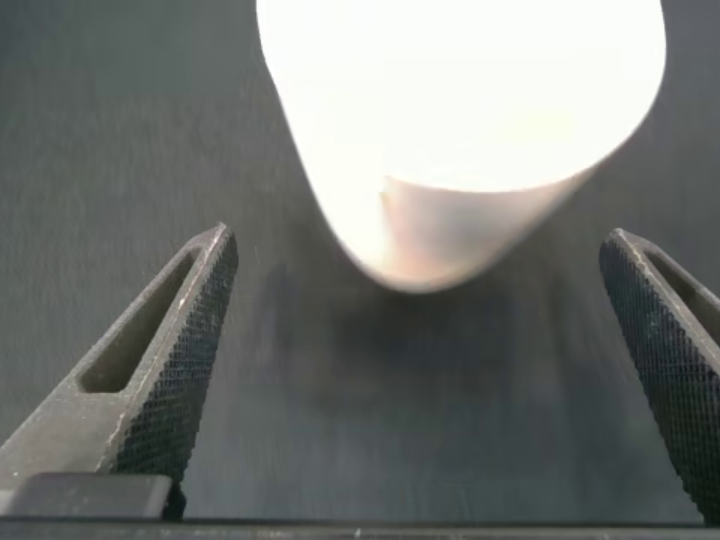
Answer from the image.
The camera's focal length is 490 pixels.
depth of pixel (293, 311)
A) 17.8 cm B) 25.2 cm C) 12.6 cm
A
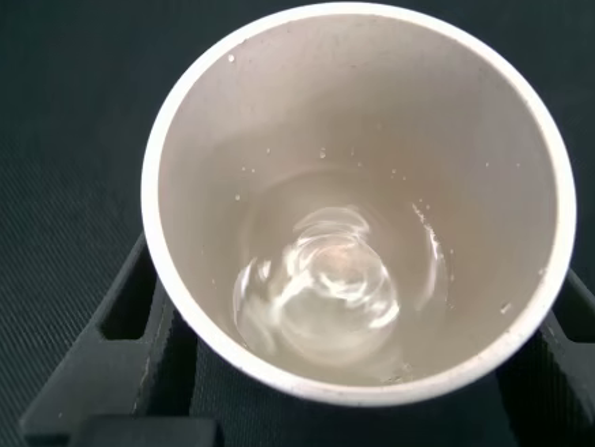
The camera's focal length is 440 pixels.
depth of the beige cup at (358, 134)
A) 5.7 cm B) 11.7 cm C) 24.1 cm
B
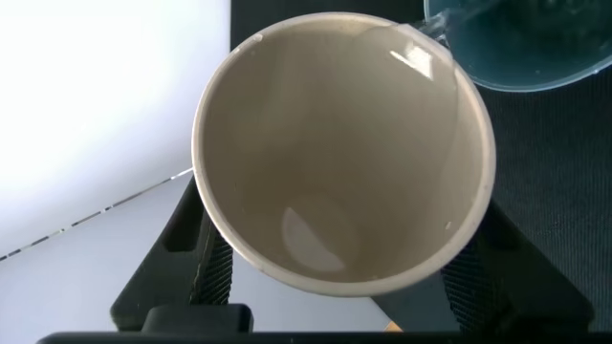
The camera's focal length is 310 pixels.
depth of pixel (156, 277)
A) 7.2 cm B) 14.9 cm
A
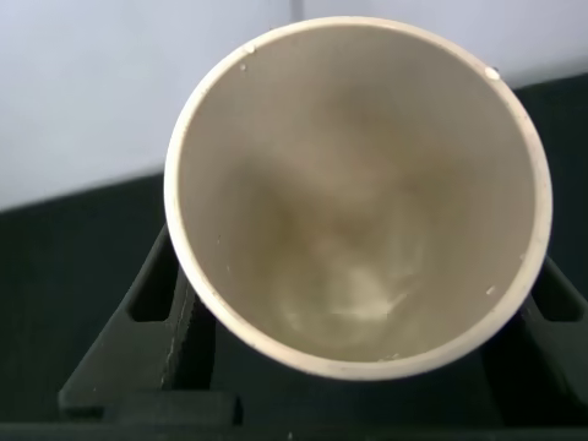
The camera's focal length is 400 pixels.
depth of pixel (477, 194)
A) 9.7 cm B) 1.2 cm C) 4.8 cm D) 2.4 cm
A
